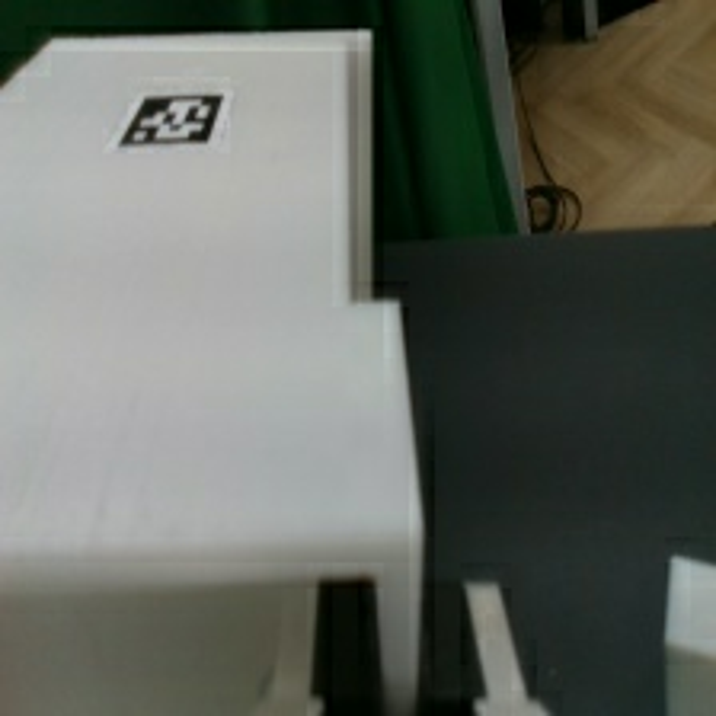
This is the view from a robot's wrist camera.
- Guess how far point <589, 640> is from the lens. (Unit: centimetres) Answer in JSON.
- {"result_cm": 22}
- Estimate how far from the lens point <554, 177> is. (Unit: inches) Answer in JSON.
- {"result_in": 68}
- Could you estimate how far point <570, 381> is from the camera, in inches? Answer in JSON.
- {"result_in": 11}
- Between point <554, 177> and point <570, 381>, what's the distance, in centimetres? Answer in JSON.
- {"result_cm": 157}
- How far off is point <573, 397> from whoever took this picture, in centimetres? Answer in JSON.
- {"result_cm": 28}
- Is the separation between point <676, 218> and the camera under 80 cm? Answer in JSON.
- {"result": false}
